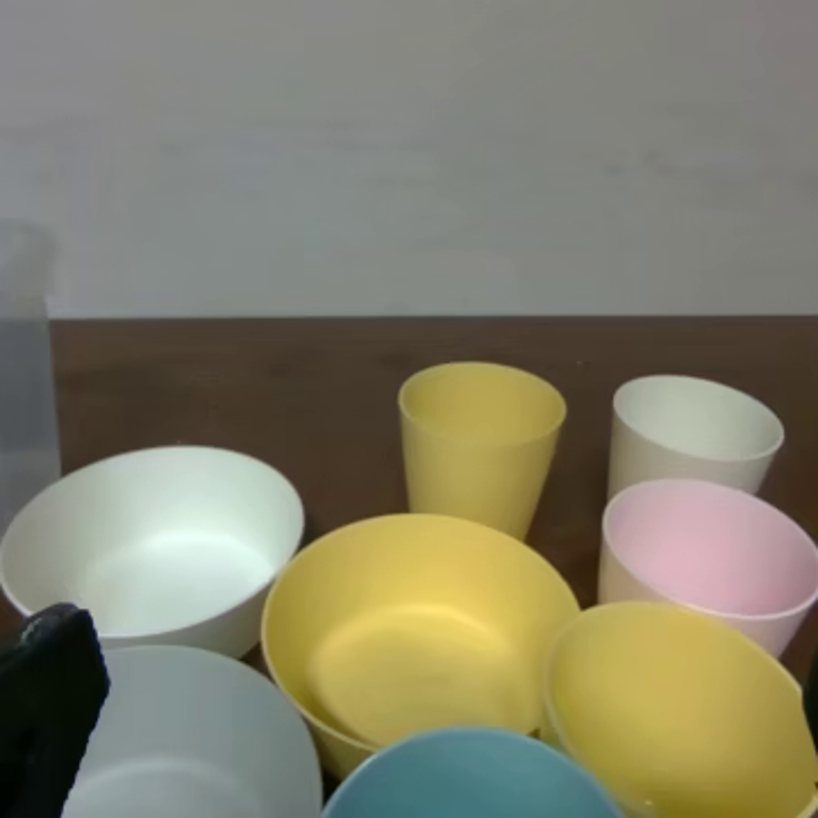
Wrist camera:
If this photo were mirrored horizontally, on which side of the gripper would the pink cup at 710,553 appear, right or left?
left
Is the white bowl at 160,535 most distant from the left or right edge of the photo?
right
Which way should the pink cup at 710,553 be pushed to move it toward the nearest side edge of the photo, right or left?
right
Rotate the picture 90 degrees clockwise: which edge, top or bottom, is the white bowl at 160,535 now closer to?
top
